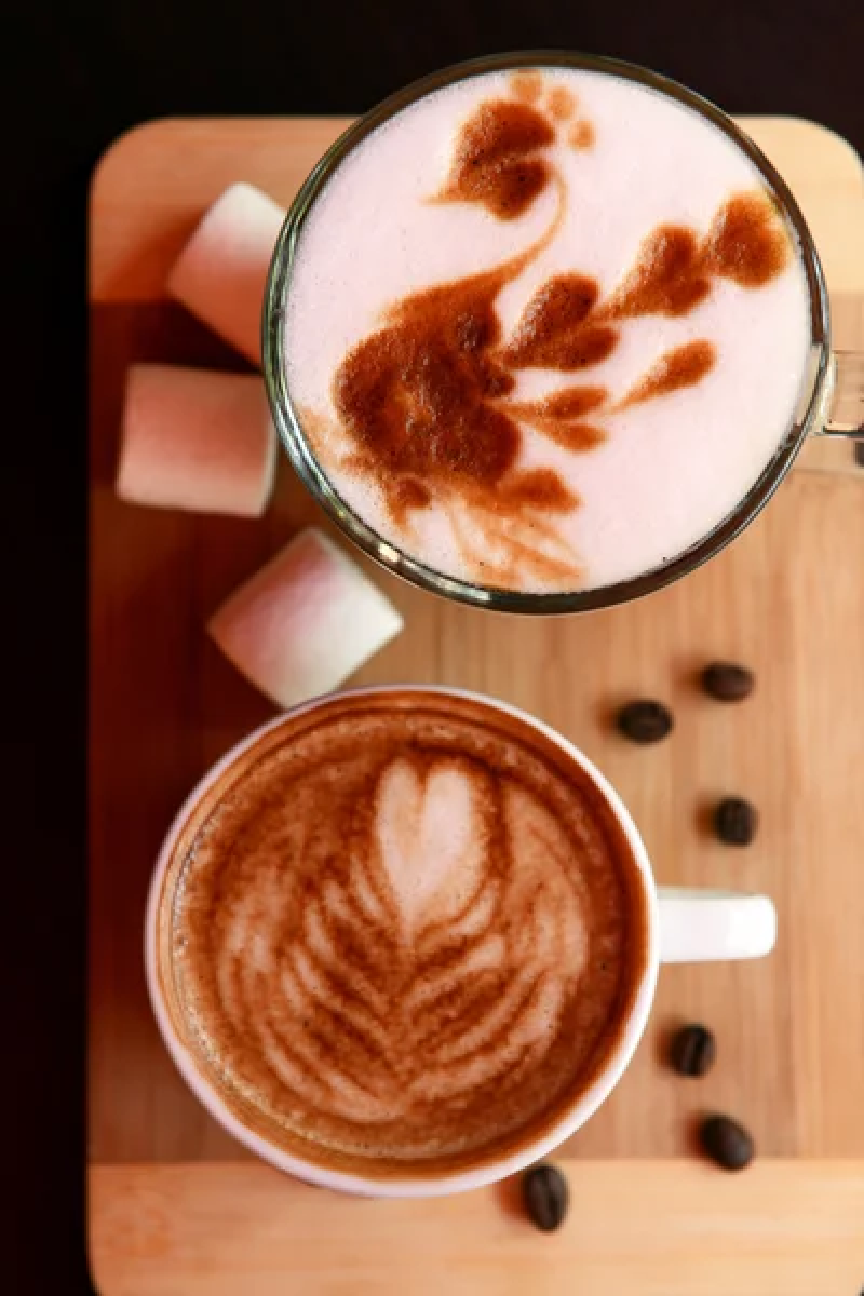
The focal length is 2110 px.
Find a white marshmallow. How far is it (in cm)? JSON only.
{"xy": [303, 621], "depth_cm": 37.2}
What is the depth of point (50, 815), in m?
0.422
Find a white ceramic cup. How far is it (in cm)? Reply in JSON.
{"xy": [664, 945], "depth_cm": 35.4}
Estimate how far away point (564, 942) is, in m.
0.358
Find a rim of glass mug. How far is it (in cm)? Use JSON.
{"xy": [500, 595], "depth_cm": 32.8}
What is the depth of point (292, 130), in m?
0.389
